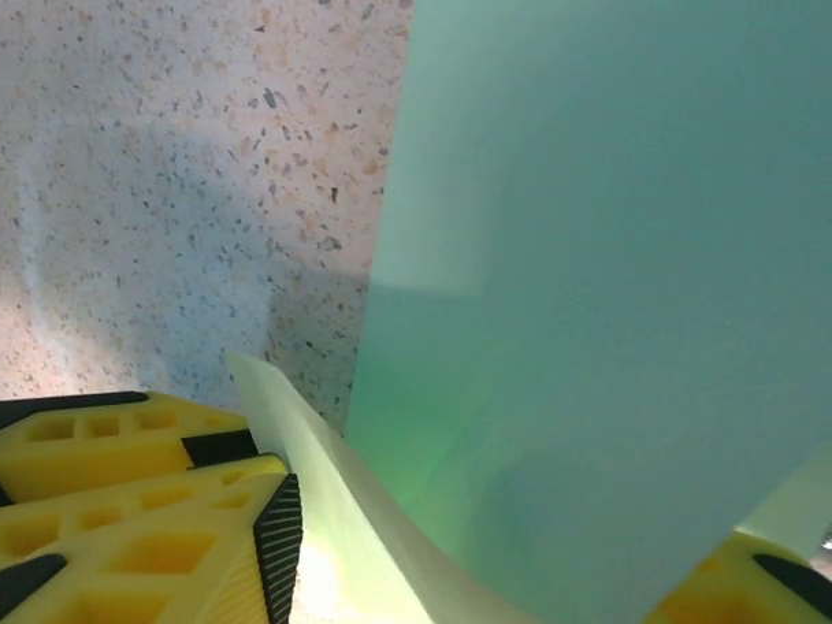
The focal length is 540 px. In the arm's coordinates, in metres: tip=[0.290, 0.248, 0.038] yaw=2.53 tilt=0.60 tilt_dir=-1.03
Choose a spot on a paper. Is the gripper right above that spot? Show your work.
Paper: at (593, 377)
Going straight down, the gripper lands at: (478, 430)
Error right in the image: about 0.023 m
Error up in the image: about 0.017 m
Image right, in the arm's axes = (cos(yaw), sin(yaw)) = (cos(2.53), sin(2.53)) = (-0.819, 0.574)
Image up, in the arm's axes = (-sin(yaw), cos(yaw)) = (-0.574, -0.819)
Move = error right * image right + error up * image up = 0.023 * (-0.819, 0.574) + 0.017 * (-0.574, -0.819) = (-0.029, -0.001) m
New position = tip + move = (0.290, 0.248) + (-0.029, -0.001) = (0.261, 0.247) m
Distance to move = sqrt((-0.029)^2 + (-0.001)^2) = 0.029 m
Lined up (within 0.02 m)? 0.029 >= 0.02, so no
